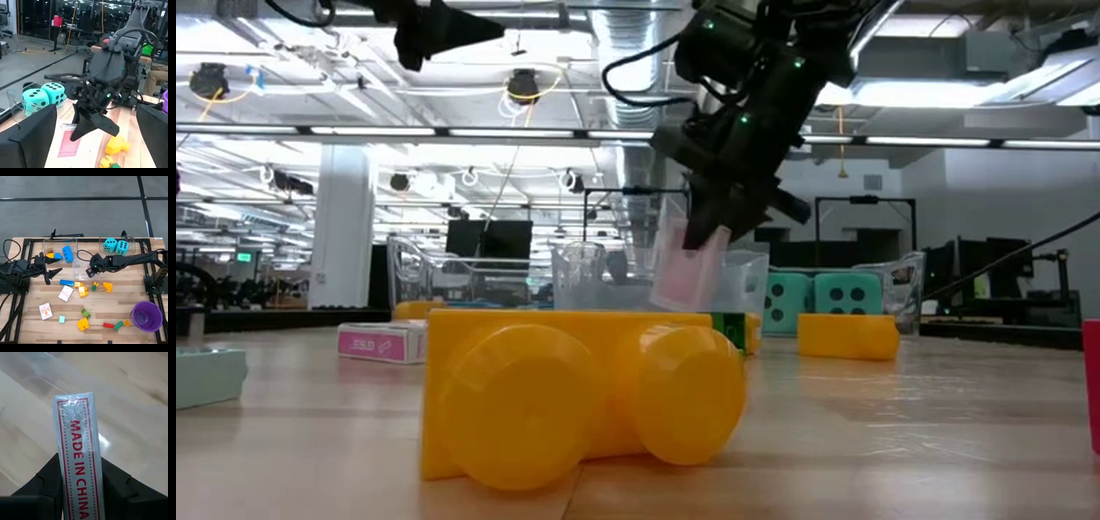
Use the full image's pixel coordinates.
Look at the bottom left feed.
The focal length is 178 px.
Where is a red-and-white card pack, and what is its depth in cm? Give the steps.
Pixel: (78, 460)
Endpoints: (59, 463), (101, 459)
Span in the image = sqrt((101 - 59)^2 + (463 - 459)^2) = 42 px
True span: about 1.8 cm
Distance = focal length * true span / span in the image = 178 * 1.8 / 42 = 7.6 cm
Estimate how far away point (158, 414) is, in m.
0.193
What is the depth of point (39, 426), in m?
0.213
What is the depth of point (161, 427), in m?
0.189
